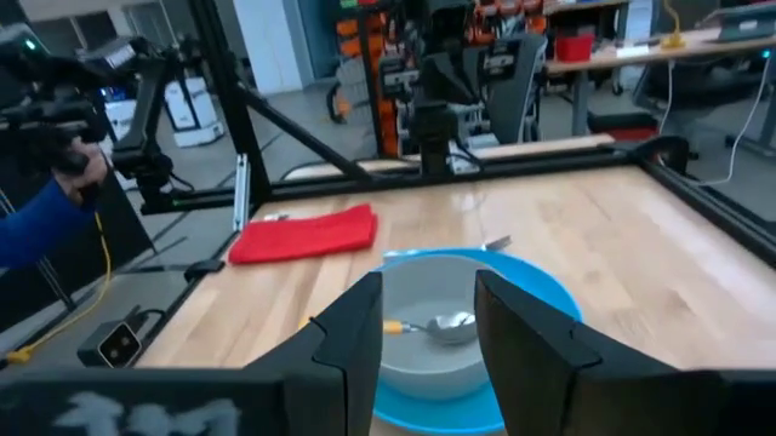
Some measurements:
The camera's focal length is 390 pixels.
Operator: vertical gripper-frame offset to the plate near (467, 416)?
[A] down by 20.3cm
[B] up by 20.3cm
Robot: [A]
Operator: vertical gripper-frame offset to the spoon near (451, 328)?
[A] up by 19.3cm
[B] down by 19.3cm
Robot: [B]
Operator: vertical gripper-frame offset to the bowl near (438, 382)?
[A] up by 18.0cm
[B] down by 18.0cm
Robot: [B]
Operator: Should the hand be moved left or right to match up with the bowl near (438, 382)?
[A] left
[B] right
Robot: [B]
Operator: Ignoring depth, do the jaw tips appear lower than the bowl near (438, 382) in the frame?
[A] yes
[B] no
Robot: [B]
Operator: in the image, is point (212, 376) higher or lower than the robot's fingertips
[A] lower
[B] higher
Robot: [A]
